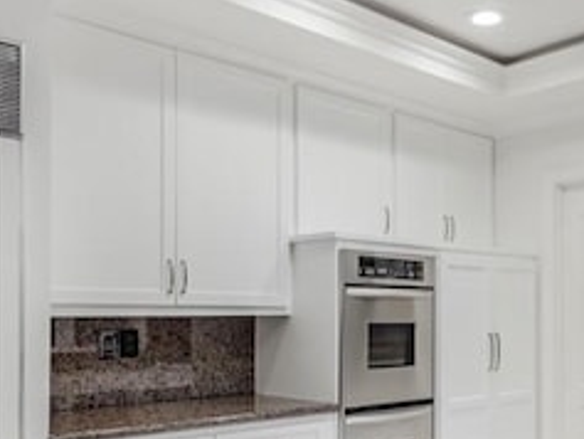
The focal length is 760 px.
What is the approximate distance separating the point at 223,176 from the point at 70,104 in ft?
2.13

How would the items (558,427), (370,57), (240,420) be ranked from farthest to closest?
(558,427) → (370,57) → (240,420)

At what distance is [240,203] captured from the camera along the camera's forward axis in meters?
3.35

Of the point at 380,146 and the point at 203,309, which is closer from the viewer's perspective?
the point at 203,309

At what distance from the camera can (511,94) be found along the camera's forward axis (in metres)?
3.83

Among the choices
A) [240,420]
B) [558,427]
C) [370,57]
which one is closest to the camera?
[240,420]

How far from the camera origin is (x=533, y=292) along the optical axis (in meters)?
4.08

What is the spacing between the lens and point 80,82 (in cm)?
300

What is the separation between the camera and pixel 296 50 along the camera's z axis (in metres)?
3.35

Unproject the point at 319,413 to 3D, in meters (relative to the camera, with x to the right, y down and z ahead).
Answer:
(0.12, 0.81, 3.11)

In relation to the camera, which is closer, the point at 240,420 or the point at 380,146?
the point at 240,420

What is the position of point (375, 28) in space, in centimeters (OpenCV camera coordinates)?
(37, -79, 332)

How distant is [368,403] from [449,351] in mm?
571

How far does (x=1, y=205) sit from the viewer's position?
7.81ft

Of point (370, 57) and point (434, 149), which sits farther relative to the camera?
point (434, 149)

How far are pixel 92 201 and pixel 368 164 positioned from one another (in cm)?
142

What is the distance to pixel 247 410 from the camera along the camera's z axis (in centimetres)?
300

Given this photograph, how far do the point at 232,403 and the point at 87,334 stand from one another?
0.65 meters

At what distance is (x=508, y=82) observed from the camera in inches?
151

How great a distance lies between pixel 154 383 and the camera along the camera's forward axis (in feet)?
10.9

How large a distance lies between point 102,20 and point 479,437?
251cm

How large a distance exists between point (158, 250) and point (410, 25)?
1464 mm

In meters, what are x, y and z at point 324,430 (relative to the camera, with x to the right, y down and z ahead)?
(0.14, 0.89, 3.13)
